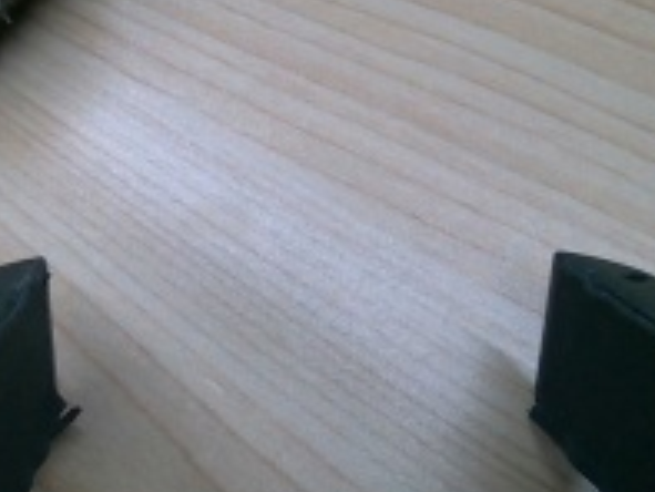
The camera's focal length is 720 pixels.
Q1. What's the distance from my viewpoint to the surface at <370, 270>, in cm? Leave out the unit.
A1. 11.8

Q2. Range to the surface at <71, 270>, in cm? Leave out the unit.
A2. 11.2

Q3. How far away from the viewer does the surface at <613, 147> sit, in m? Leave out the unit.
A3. 0.136

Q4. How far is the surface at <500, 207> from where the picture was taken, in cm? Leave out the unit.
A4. 12.7

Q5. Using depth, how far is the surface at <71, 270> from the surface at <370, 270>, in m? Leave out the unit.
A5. 0.048

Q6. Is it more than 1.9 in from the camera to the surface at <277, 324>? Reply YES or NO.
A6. YES.

